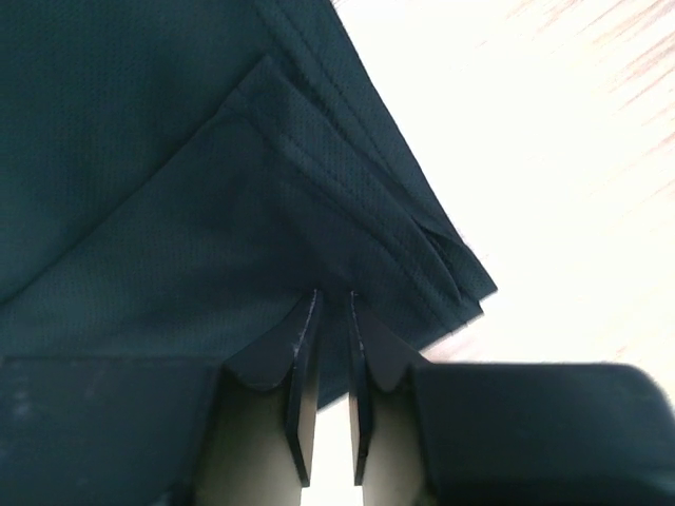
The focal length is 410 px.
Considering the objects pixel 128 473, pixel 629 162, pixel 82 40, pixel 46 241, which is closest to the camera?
pixel 128 473

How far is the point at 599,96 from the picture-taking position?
0.15m

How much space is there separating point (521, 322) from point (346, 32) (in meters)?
0.14

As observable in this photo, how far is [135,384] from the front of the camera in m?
0.03

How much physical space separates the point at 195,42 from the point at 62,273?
90 mm

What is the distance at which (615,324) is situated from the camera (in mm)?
192

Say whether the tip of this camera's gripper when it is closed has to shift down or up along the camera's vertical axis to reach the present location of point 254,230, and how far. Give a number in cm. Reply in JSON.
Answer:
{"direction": "up", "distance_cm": 2.6}

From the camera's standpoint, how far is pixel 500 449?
31 millimetres

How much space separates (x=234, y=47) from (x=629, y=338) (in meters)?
0.21

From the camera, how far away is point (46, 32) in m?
0.11

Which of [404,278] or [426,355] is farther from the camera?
[426,355]

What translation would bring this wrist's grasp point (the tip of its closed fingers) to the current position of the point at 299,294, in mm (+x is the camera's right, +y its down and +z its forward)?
(-12, -2, 6)

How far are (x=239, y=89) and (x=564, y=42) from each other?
109 mm

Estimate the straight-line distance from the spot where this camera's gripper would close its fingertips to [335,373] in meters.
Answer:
0.04

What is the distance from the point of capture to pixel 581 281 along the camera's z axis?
17.8 cm

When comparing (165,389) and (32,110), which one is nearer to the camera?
(165,389)

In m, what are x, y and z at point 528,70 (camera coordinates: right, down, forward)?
(0.064, -0.062, 0.139)

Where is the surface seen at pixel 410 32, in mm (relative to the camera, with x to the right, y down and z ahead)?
(22, -69, 128)

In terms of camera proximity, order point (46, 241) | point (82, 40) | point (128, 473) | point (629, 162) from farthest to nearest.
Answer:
1. point (629, 162)
2. point (46, 241)
3. point (82, 40)
4. point (128, 473)

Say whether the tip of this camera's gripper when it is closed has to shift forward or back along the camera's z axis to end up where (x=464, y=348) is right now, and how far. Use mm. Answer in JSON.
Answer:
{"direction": "forward", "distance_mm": 32}

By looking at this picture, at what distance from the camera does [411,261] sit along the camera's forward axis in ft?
0.51

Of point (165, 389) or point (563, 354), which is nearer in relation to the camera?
point (165, 389)

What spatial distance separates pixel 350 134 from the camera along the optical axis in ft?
0.45

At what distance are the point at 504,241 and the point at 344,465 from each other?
0.13 metres

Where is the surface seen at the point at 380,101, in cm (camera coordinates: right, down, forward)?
(1.3, -4.9, 13.4)

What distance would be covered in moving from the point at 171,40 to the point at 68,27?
2.8cm

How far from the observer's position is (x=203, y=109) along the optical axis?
0.421ft
